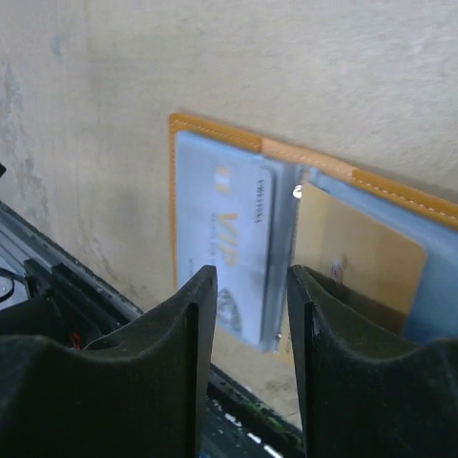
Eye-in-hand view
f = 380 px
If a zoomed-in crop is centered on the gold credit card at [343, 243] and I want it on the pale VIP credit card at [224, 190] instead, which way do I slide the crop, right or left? left
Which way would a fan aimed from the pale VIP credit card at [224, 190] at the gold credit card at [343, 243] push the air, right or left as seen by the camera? right
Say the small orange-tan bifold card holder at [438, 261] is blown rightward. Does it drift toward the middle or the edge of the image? the edge
